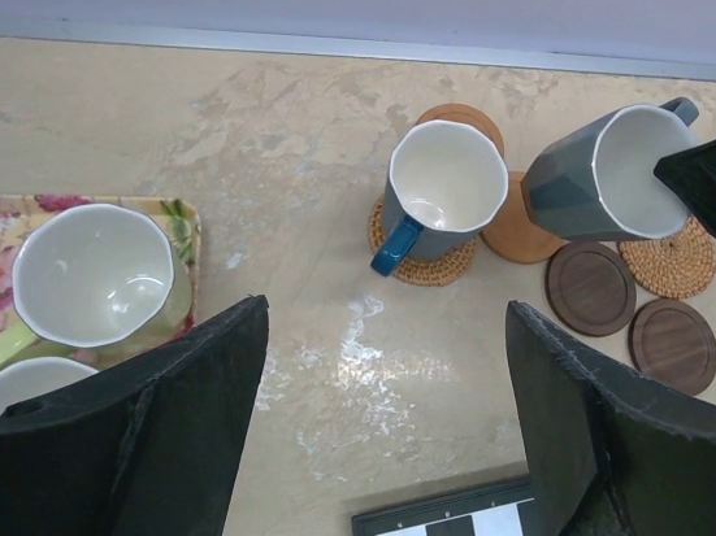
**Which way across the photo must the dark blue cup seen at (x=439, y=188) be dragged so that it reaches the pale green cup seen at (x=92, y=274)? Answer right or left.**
left

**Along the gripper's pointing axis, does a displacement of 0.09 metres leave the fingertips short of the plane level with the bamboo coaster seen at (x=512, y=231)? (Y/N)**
Y

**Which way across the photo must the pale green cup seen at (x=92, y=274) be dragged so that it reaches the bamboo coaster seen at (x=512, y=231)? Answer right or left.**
right

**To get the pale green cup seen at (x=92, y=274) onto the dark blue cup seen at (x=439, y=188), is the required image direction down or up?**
up

